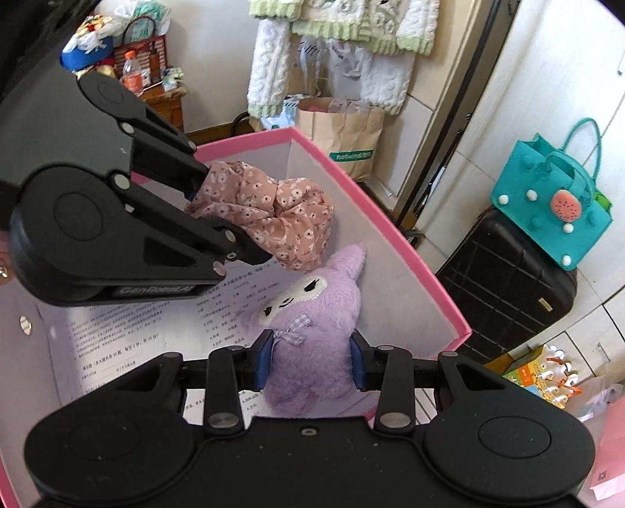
What depth does the camera see the black suitcase at pixel (504, 281) at? Measure in centimetres. Roughly is fine. -> 64
Which has the larger distance to the camera, the paper bag at pixel (344, 133) or the teal felt bag at pixel (555, 203)? -> paper bag
Report the depth value at the pink floral cloth at pixel (274, 207). Measure in centimetres. Roughly is fine. -> 17
how far away is the purple plush toy at pixel (313, 313) from the pink floral cloth at pixel (274, 207)
Measure in centimetres. Roughly is fine. -> 6
Quick one: the purple plush toy at pixel (313, 313) nearer the lens than the pink-rimmed storage box at pixel (385, 224)? Yes or no? -> Yes.
